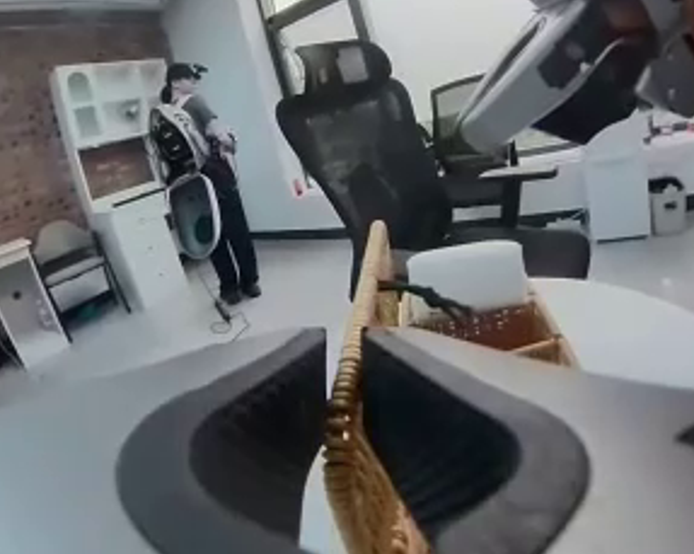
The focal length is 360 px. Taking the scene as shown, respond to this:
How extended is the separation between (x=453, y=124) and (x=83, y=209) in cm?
289.9

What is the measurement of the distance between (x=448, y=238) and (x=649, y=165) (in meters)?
1.405

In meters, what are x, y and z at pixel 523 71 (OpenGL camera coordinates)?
(0.096, 0.103, -0.162)

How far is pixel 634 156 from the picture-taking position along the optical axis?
1.417 metres

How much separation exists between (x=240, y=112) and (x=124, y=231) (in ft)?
4.581

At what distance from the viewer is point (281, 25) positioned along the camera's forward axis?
100.15 inches

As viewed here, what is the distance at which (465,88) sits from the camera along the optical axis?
1.862 m

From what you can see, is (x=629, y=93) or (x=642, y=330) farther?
(x=642, y=330)

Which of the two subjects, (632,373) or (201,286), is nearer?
(632,373)

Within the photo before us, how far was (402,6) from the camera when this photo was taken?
6.761ft

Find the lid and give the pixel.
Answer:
(371, 516)

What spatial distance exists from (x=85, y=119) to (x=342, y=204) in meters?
2.582

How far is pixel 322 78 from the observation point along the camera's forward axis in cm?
89.3

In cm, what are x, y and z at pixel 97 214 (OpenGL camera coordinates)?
(-181.2, 35.1, -236.3)

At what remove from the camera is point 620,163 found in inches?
57.87

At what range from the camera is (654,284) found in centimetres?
131.2

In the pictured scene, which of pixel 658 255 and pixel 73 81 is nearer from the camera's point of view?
pixel 658 255

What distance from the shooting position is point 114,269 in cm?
254.3
